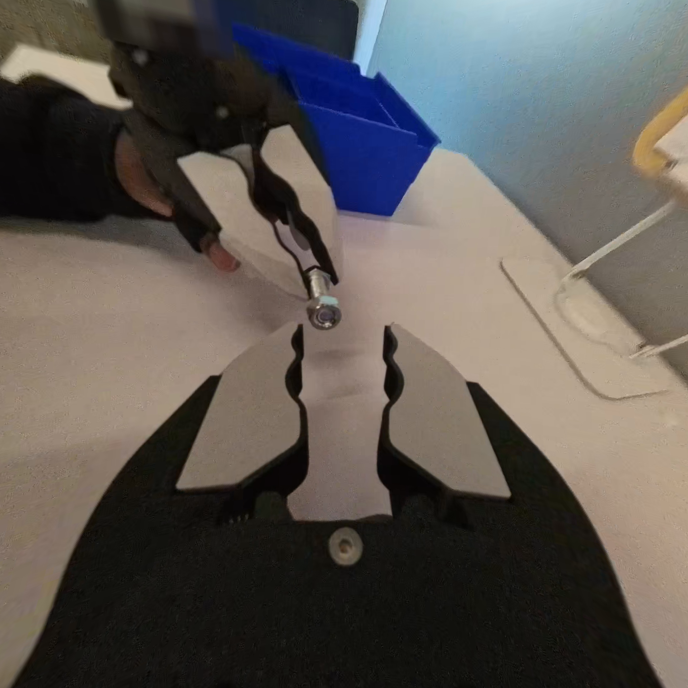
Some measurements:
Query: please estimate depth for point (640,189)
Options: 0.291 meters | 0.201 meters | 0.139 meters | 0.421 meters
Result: 0.421 meters
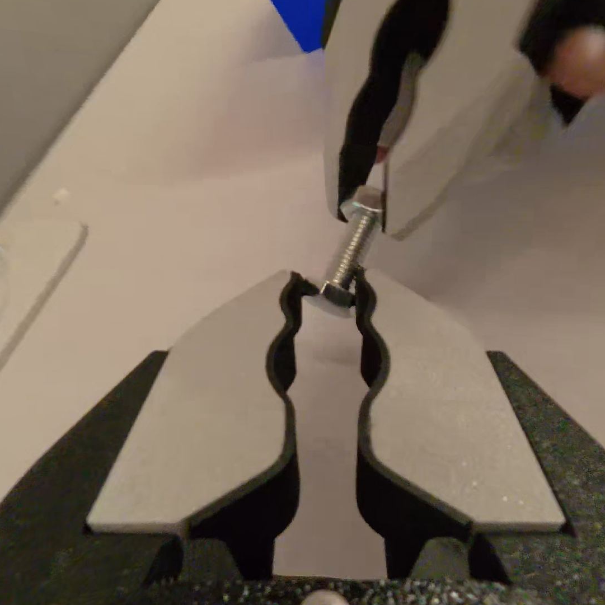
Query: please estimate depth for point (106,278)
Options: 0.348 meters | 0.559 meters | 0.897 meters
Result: 0.348 meters
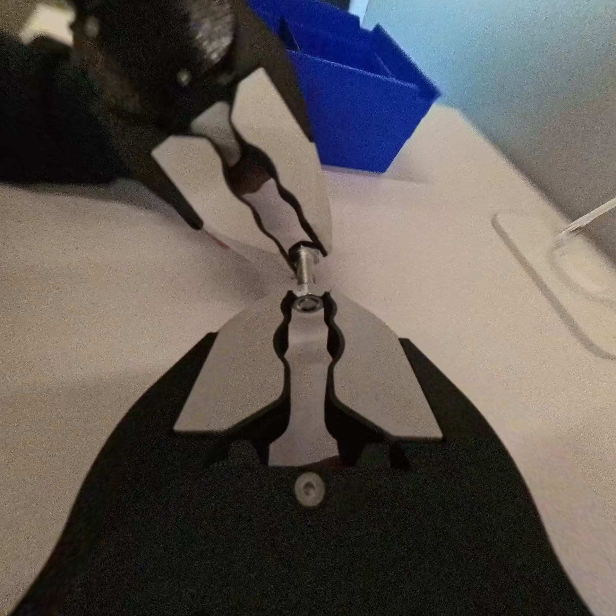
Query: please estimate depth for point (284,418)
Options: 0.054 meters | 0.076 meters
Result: 0.076 meters
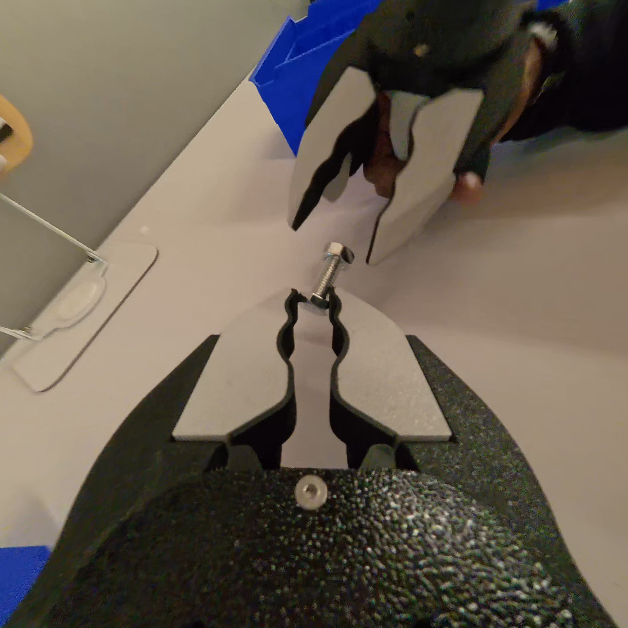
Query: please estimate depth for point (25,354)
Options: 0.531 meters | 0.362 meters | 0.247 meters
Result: 0.362 meters
